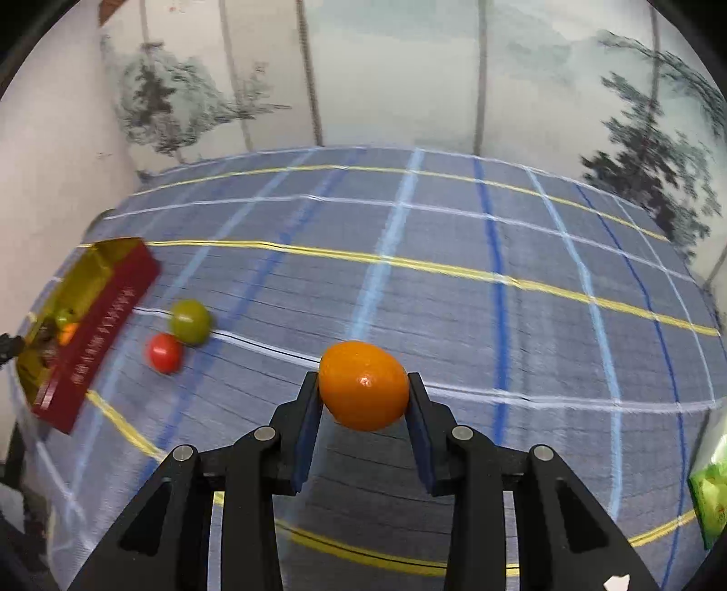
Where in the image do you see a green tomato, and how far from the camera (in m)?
[190,321], 0.180 m

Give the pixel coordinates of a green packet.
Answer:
[711,500]

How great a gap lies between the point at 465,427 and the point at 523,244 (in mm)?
246

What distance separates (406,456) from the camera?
139mm

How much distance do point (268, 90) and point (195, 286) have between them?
927 millimetres

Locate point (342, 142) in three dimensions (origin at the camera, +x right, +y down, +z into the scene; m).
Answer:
(-0.062, -0.530, 0.774)

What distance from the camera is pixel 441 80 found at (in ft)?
1.786

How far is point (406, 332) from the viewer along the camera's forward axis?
194 millimetres

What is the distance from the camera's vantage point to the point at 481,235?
0.263 metres

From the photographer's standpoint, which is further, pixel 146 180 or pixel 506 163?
pixel 146 180

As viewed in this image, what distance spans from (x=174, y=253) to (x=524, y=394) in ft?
1.280

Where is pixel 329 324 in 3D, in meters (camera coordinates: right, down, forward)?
(-0.024, 0.011, 0.204)

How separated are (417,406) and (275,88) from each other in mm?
1067

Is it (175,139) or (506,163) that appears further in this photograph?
(175,139)

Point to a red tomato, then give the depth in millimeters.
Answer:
(163,351), 167 millimeters

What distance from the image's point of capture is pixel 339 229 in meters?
0.283

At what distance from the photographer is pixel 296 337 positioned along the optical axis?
19.8 centimetres

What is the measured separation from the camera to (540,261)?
0.234m

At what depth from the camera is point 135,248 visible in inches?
8.86

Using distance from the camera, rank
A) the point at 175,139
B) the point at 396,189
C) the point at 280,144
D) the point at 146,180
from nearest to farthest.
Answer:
the point at 396,189
the point at 280,144
the point at 175,139
the point at 146,180
